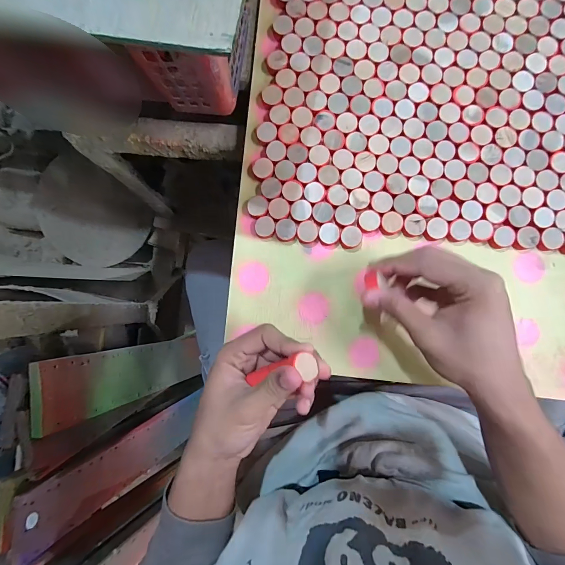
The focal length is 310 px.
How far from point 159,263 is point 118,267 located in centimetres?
15.3

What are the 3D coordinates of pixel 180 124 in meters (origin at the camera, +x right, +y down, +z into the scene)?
(-0.120, -0.186, 0.366)

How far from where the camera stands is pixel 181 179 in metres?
0.64

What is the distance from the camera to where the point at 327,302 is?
32.9cm

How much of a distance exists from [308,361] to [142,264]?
2.766ft

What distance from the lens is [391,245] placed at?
0.33 metres

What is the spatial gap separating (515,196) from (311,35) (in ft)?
0.88

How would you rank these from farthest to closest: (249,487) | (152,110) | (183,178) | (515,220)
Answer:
(183,178) > (249,487) > (152,110) > (515,220)

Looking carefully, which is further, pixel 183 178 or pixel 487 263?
pixel 183 178

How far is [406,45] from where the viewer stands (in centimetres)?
32.6

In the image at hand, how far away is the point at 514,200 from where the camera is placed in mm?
314

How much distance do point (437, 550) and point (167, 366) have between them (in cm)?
54.4

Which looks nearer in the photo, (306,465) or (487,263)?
(487,263)

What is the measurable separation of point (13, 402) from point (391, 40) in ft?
2.01

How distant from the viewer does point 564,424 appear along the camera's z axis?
432 mm

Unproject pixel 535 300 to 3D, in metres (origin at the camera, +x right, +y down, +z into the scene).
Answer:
(0.260, 0.019, 0.320)

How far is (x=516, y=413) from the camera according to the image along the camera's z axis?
0.22 m

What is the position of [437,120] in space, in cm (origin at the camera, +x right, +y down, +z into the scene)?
(16.0, -16.7, 32.1)

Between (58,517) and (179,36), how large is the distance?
0.59m

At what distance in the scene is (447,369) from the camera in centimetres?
22.4

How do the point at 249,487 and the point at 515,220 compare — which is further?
the point at 249,487

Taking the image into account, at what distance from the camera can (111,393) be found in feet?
1.63

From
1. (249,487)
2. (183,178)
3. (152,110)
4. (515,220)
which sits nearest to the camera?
(515,220)
